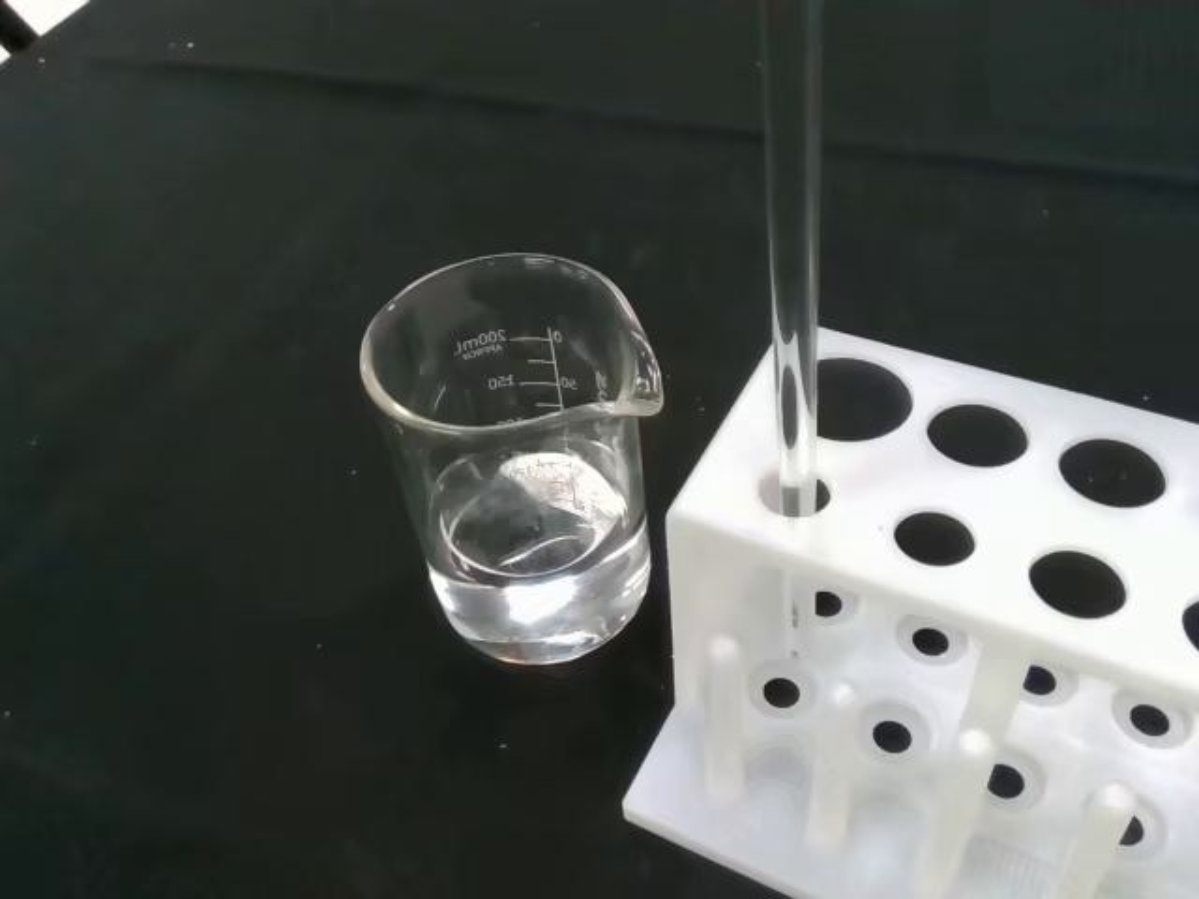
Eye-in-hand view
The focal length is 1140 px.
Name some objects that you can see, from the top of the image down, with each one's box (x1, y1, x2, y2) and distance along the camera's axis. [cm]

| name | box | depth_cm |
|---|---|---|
| clear glass beaker | [360, 255, 663, 663] | 32.9 |
| white test tube rack | [624, 332, 1199, 899] | 25.2 |

